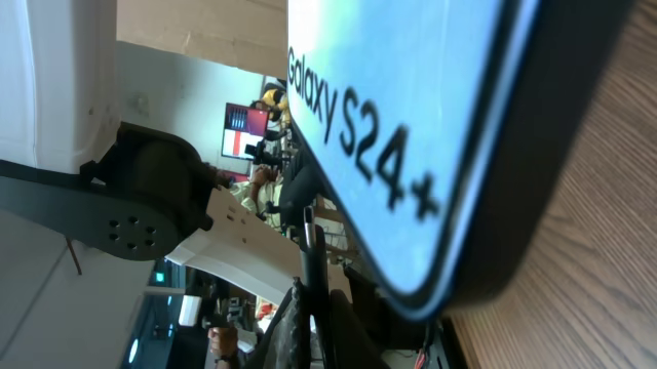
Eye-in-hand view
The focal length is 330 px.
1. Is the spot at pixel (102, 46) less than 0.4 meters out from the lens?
yes
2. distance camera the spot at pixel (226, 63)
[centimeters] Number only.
65.9
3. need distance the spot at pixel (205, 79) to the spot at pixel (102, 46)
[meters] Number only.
3.833
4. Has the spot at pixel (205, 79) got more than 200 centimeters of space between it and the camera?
yes
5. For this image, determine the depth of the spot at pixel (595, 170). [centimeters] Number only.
27.6
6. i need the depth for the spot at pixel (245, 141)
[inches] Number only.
102.6
